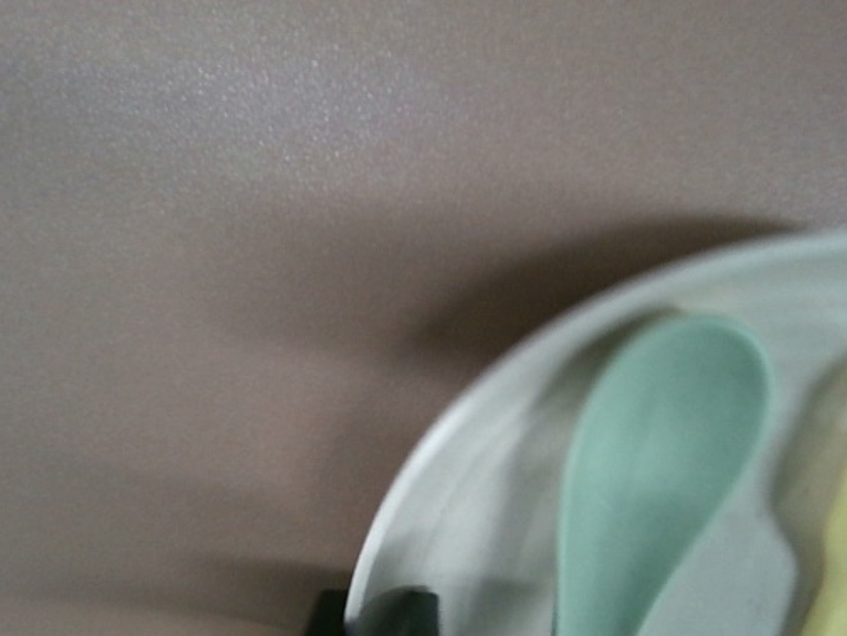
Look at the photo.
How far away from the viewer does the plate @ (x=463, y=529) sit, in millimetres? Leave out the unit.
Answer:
157
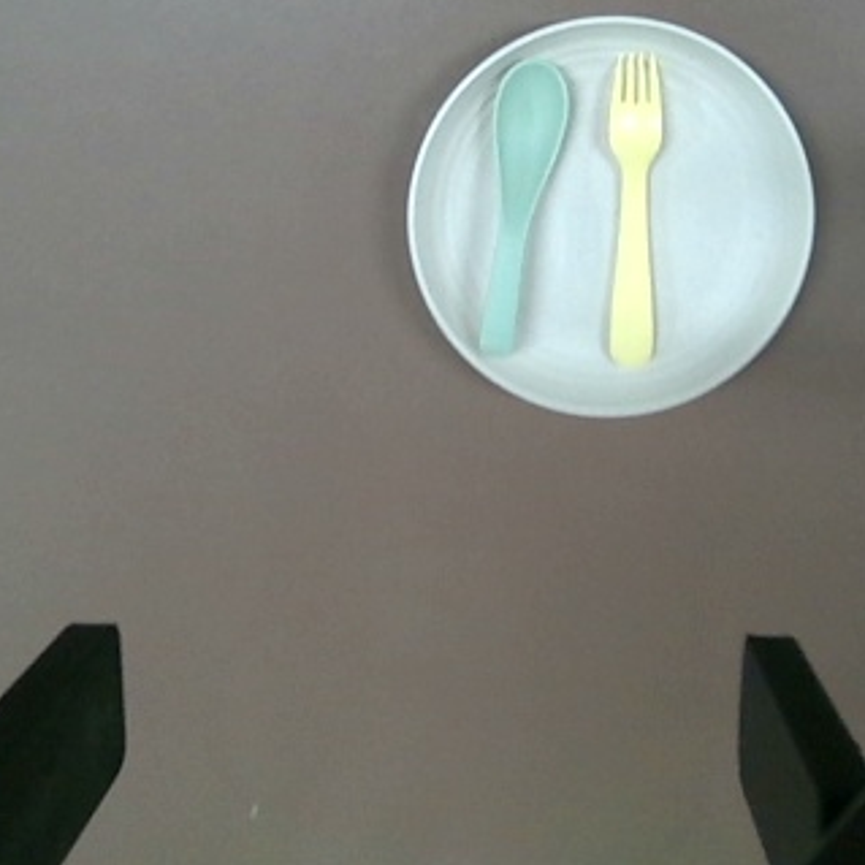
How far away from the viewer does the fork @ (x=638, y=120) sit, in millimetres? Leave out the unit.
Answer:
517
